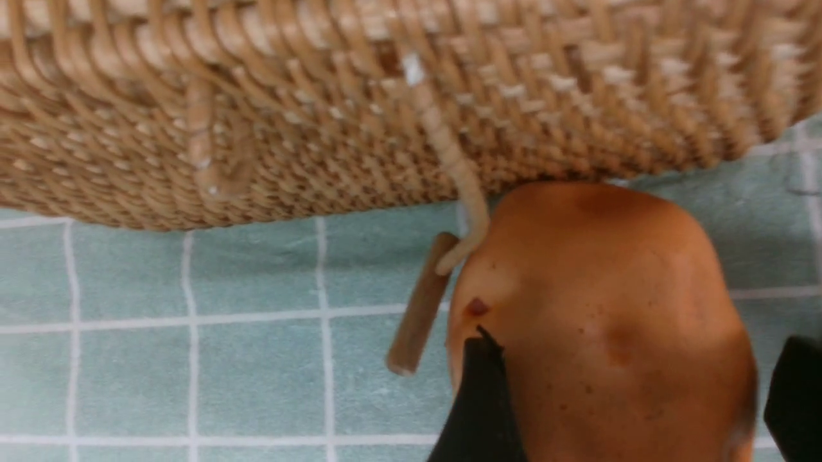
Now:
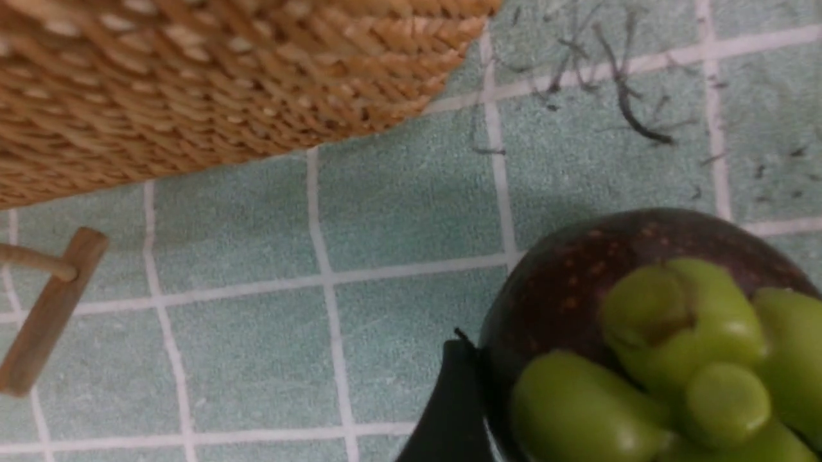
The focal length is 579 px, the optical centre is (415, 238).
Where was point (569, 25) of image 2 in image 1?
out of view
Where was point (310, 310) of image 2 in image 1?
hidden
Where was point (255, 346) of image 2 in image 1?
hidden
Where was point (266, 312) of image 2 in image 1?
hidden
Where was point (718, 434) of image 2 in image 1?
moved
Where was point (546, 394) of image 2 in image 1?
out of view
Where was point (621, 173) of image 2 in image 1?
out of view
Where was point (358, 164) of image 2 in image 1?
[673, 200]
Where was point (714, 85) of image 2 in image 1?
out of view
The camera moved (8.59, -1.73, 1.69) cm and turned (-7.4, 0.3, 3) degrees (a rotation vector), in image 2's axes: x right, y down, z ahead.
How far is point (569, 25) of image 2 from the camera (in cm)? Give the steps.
Match in image 1: out of view, so can't triangulate
Depth by eye ~ 12.9 cm
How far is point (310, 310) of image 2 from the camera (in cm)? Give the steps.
Match in image 1: hidden, so can't triangulate
Depth by eye ~ 15.2 cm
